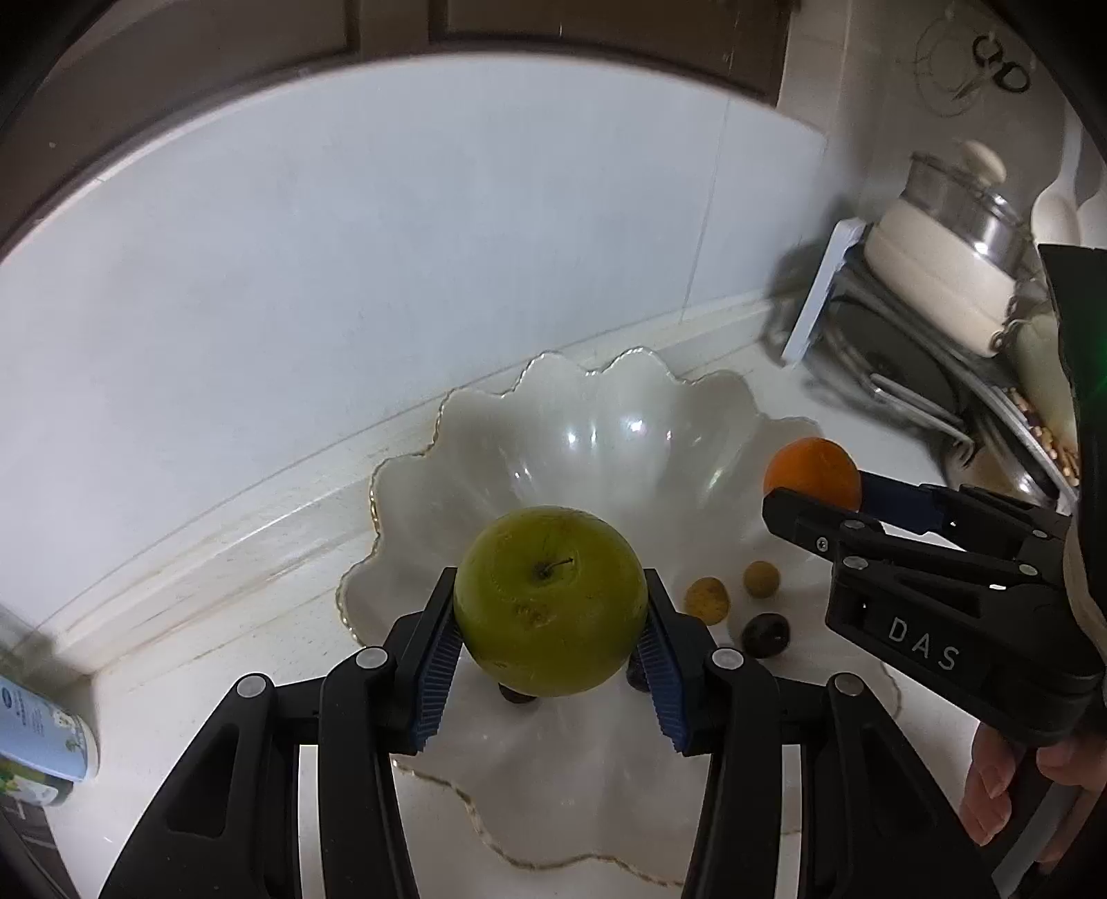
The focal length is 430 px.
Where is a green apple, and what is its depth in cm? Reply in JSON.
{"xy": [551, 585], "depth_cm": 8.9}
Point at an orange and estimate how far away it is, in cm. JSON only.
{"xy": [813, 466], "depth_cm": 14.3}
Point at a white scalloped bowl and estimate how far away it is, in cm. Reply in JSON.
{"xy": [559, 781], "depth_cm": 17.1}
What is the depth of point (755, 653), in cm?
19.5
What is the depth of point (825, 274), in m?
0.283
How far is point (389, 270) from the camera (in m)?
0.169
